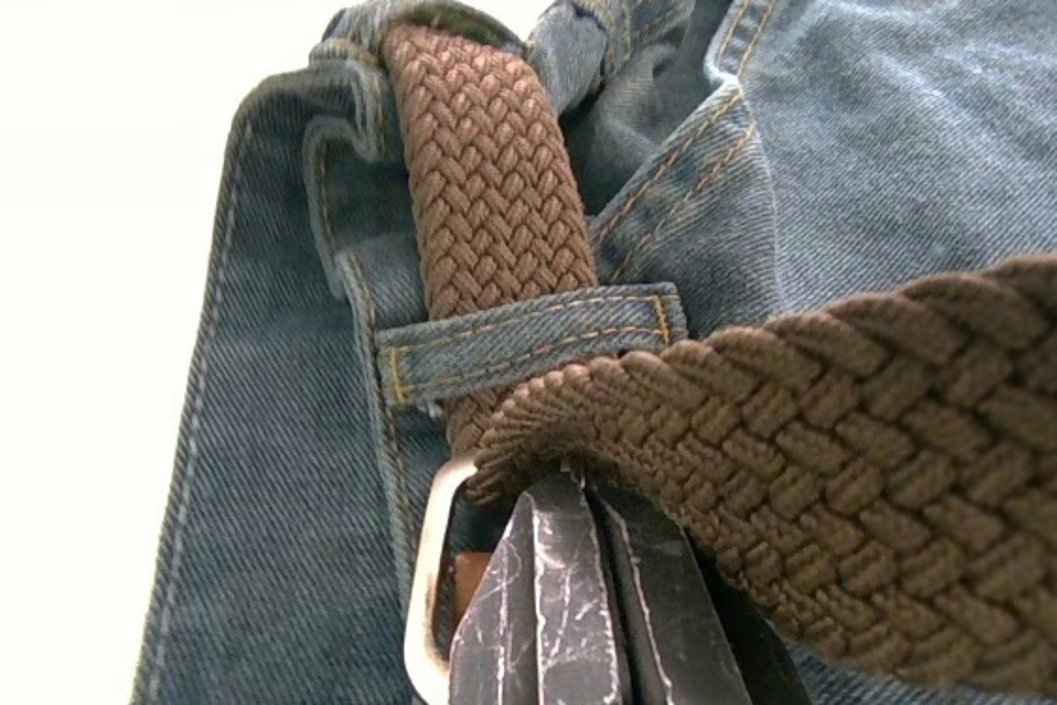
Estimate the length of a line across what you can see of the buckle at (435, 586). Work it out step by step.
Actual span ≈ 3.3 cm
Edges: (423, 701), (449, 464)
Span in the image = √((449 − 423)² + (701 − 464)²) = 238 px
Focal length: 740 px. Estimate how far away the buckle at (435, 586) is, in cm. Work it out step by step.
Depth = focal length × actual span / span in the image = 740 × 3.3 / 238 = 10.3 cm
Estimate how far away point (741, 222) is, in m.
0.129
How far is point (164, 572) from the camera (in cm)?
11.7
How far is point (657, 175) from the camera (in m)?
0.135
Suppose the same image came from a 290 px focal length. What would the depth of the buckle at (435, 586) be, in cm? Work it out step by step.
Depth = focal length × actual span / span in the image = 290 × 3.3 / 238 = 4.0 cm
